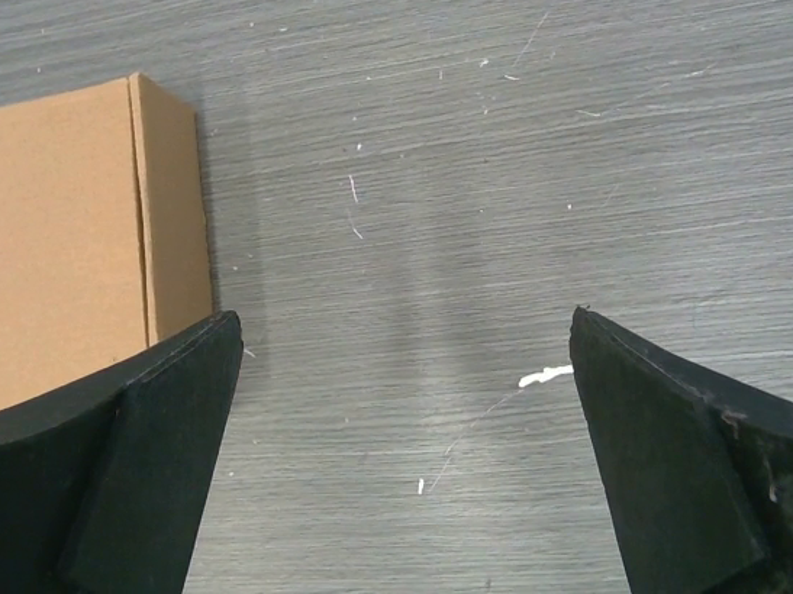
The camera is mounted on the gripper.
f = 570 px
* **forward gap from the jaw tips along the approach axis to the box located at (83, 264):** 3.8in
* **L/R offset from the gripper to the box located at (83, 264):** Left 6.4in
